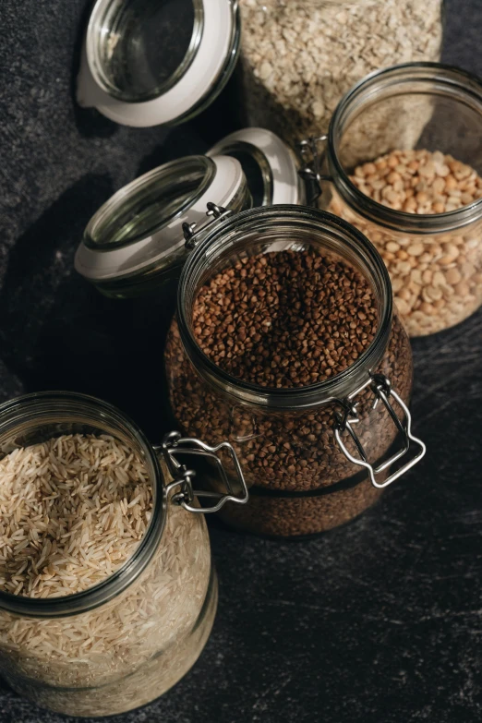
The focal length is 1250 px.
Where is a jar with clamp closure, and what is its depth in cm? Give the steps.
Location: (267, 328)
Edge pixels: (175, 162), (364, 508)
Size in the image = sqrt((364 - 175)**2 + (508 - 162)**2) = 394 px
Real size ~ 18.5 cm
Depth = focal length * real size / size in the image = 1250 * 18.5 / 394 = 58.7 cm
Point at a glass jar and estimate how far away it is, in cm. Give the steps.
Location: (309, 419)
Edge pixels: (251, 211), (331, 524)
Size in the image = sqrt((331 - 251)**2 + (524 - 211)**2) = 323 px
Real size ~ 15.0 cm
Depth = focal length * real size / size in the image = 1250 * 15.0 / 323 = 58.0 cm
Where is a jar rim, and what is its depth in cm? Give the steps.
Location: (295, 392)
Edge pixels: (266, 206), (307, 407)
Size in the image = sqrt((307 - 266)**2 + (407 - 206)**2) = 205 px
Real size ~ 9.1 cm
Depth = focal length * real size / size in the image = 1250 * 9.1 / 205 = 55.5 cm
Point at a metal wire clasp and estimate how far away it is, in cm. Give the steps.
Location: (402, 427)
Edge pixels: (361, 386), (396, 478)
Size in the image = sqrt((396 - 361)**2 + (478 - 386)**2) = 98 px
Real size ~ 4.4 cm
Depth = focal length * real size / size in the image = 1250 * 4.4 / 98 = 56.1 cm
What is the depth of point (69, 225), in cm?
70.8
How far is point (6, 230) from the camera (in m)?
0.661
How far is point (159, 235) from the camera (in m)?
0.602
